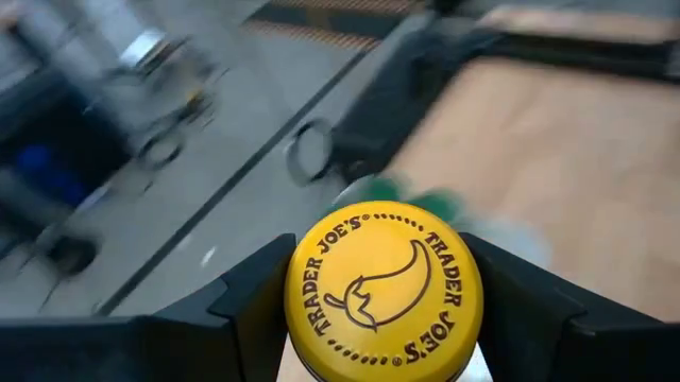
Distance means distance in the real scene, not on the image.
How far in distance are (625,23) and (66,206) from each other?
2.417 metres

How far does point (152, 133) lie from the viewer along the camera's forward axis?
2314 millimetres

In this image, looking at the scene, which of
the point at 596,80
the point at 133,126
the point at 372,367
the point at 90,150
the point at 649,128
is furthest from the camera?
the point at 133,126

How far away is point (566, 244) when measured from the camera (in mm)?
368

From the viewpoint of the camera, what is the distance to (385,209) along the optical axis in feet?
0.296

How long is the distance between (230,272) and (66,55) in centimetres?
310.8

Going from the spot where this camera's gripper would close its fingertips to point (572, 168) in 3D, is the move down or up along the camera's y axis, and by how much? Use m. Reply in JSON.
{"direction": "up", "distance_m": 0.052}

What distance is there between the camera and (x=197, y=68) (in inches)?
108.90

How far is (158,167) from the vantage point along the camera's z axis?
6.739 ft

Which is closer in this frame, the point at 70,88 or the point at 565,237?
the point at 565,237

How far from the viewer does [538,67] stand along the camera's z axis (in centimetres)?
55.5

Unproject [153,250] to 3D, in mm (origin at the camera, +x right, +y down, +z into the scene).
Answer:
(-911, 271, 1645)

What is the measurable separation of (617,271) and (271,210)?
1.427m

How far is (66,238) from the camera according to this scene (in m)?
1.655

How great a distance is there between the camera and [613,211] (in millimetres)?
379

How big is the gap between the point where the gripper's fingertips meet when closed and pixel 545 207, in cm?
36.9

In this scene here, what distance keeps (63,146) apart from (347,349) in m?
2.300

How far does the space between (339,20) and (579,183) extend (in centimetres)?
270.9

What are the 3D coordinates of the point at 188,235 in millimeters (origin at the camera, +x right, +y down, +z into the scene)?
(-747, 196, 1661)

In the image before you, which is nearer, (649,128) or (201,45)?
(649,128)

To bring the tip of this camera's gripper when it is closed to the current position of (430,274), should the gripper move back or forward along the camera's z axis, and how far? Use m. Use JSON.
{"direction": "back", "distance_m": 0.031}

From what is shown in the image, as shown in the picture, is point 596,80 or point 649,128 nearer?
point 649,128

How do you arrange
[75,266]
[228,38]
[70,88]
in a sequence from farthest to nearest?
[228,38] > [70,88] > [75,266]

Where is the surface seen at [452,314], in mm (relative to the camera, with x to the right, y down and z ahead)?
(23, 26, 74)

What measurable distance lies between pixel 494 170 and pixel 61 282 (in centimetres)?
200.7

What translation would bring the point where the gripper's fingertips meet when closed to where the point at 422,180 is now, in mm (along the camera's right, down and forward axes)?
(97, -38, 357)

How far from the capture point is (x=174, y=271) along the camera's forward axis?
1.533m
